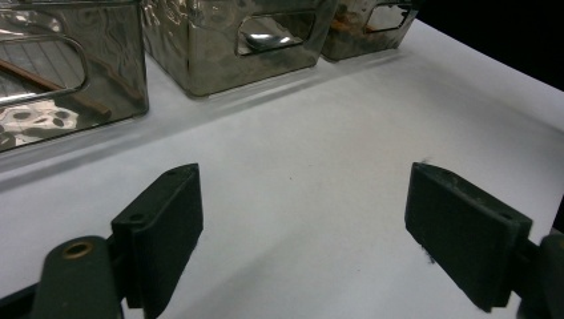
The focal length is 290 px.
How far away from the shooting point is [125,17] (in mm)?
149

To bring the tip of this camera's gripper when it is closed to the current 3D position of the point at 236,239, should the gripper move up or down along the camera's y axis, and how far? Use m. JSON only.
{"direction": "down", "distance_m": 0.035}

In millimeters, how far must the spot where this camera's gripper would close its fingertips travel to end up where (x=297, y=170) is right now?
85

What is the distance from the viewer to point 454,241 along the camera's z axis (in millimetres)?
77

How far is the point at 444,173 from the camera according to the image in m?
0.09

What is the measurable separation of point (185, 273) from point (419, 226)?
10.4cm

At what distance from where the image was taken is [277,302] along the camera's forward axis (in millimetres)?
136

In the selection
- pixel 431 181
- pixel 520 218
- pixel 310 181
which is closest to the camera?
pixel 520 218

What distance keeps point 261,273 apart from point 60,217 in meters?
0.10

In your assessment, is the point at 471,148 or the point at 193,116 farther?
the point at 471,148

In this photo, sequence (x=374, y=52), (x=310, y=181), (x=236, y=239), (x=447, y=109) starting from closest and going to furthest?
(x=236, y=239) → (x=310, y=181) → (x=447, y=109) → (x=374, y=52)

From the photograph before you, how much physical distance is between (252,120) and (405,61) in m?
0.26

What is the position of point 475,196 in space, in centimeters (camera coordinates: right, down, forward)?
(5.0, 0.9, 7.4)

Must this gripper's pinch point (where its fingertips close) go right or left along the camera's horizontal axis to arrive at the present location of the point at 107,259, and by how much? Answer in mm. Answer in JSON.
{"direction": "left", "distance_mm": 44}

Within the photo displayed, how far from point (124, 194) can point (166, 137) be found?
50 millimetres

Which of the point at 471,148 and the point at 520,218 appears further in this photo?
the point at 471,148

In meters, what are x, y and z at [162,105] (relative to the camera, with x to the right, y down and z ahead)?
(-0.087, -0.040, 0.211)

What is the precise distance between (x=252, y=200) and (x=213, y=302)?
6.1 centimetres

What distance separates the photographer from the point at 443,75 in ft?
1.23

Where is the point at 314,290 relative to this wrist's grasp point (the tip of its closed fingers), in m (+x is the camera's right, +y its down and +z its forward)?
(0.007, 0.058, 0.030)

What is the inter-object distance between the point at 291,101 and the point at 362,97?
0.08 m

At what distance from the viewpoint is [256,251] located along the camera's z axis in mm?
151

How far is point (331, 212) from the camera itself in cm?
18.0

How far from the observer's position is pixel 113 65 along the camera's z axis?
162mm

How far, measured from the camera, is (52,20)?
129 mm

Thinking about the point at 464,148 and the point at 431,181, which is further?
the point at 464,148

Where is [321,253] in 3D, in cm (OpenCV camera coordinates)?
(2.2, 5.1, 15.9)
